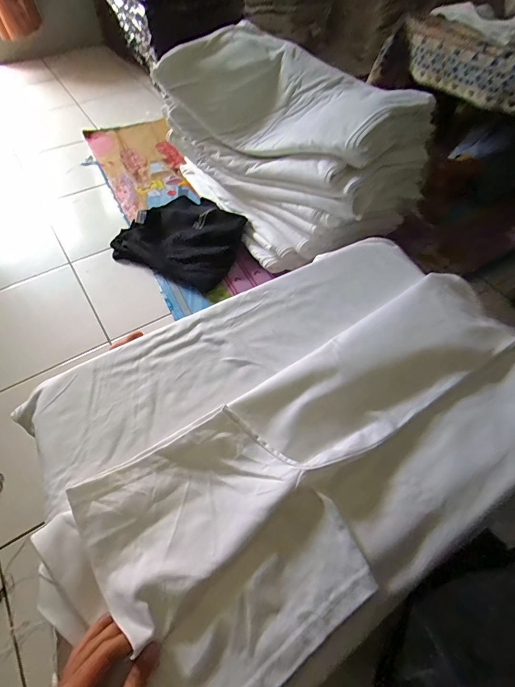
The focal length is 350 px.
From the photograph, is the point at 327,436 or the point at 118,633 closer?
the point at 118,633

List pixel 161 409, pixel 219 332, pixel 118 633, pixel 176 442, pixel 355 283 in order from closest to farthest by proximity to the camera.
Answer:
pixel 118 633 < pixel 176 442 < pixel 161 409 < pixel 219 332 < pixel 355 283

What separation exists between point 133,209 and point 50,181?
1218mm

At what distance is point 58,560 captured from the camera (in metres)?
0.328

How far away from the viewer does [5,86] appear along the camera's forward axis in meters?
1.762

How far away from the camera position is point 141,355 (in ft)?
1.588

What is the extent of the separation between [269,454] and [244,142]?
76.2 centimetres

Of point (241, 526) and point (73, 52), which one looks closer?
point (241, 526)

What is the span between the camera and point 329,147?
713 millimetres

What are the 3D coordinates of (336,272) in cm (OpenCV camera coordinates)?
(13.0, -11.6, 58.2)

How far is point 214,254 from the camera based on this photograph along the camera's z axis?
93.6cm

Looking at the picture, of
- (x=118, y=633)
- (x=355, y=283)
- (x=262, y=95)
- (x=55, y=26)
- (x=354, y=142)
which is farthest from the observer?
(x=55, y=26)

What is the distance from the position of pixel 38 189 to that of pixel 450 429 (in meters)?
2.244

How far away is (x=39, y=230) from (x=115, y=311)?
1502mm

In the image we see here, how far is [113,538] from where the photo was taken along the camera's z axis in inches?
13.33

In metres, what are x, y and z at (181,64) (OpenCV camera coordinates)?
(-0.184, -0.681, 0.864)

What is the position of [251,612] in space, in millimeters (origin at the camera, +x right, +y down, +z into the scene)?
(-5, 248, 327)

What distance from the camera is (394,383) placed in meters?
0.458

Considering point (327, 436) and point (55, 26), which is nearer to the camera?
point (327, 436)

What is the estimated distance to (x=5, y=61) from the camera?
1697mm

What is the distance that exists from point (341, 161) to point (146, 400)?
61.1 centimetres

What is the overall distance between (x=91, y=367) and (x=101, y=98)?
1844 mm

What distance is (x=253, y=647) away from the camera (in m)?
0.309
